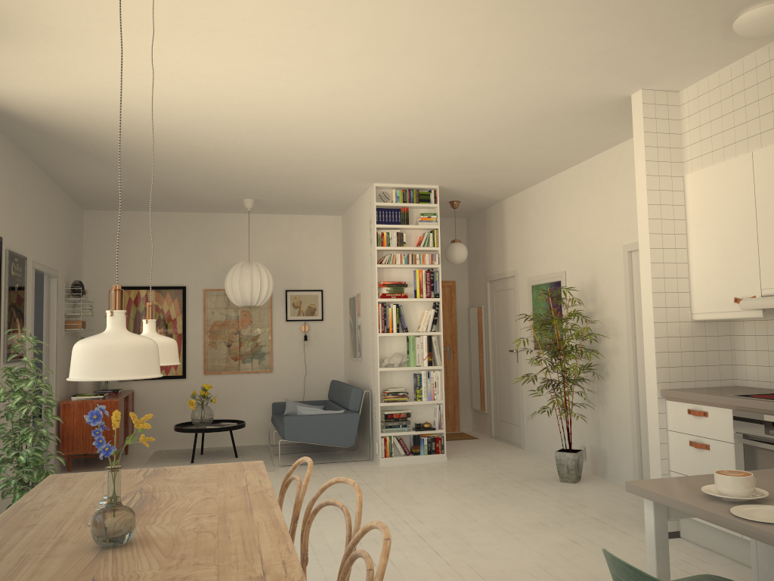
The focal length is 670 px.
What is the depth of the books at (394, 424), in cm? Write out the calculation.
Edges: (381, 424), (410, 423)
Physical size ≈ 29.9 cm
Size in the image = sqrt((410 - 381)^2 + (424 - 423)^2) = 29 px
Distance = focal length * physical size / size in the image = 670 * 29.9 / 29 = 690.8 cm
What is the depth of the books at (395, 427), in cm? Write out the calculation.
Edges: (383, 428), (409, 427)
Physical size ≈ 27.2 cm
Size in the image = sqrt((409 - 383)^2 + (428 - 427)^2) = 26 px
Distance = focal length * physical size / size in the image = 670 * 27.2 / 26 = 700.9 cm
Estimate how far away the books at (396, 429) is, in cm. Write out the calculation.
Edges: (382, 430), (411, 428)
Physical size ≈ 30.9 cm
Size in the image = sqrt((411 - 382)^2 + (430 - 428)^2) = 29 px
Distance = focal length * physical size / size in the image = 670 * 30.9 / 29 = 713.9 cm
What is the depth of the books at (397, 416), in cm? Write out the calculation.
Edges: (383, 416), (411, 414)
Physical size ≈ 28.9 cm
Size in the image = sqrt((411 - 383)^2 + (416 - 414)^2) = 28 px
Distance = focal length * physical size / size in the image = 670 * 28.9 / 28 = 691.5 cm
